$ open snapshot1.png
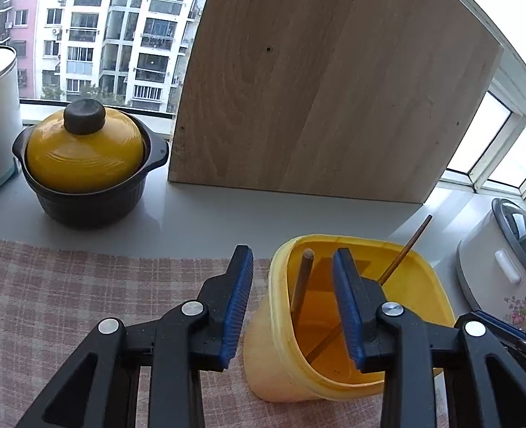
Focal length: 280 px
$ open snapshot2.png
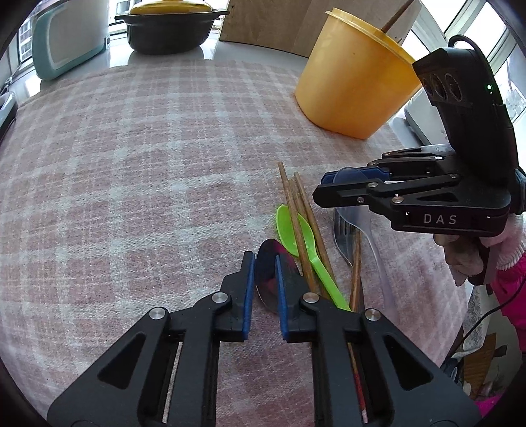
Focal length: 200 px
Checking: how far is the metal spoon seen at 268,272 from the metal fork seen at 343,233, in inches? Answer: ~3.1 inches
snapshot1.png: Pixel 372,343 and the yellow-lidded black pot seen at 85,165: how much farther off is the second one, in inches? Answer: ~6.5 inches
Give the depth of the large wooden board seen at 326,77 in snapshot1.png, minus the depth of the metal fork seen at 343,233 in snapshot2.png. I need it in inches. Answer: 6.5 inches
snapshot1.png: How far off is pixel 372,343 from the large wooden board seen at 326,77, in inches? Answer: ~13.3 inches
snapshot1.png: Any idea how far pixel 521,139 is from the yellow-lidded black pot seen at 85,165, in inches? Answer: ~51.3 inches
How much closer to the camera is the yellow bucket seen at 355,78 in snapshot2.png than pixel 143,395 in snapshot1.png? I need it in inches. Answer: 1.4 inches
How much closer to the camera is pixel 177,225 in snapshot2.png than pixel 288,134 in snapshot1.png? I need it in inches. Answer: 10.0 inches
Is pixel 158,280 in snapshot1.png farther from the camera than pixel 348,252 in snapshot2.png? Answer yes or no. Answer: Yes
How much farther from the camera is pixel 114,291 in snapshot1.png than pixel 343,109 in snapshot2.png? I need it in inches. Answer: 2.0 inches
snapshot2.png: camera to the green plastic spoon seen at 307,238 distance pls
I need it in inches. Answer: ~5.7 inches
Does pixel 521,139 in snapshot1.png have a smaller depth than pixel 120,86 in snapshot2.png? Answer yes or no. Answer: No
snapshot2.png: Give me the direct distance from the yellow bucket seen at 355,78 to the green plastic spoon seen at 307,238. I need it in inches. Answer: ~6.4 inches
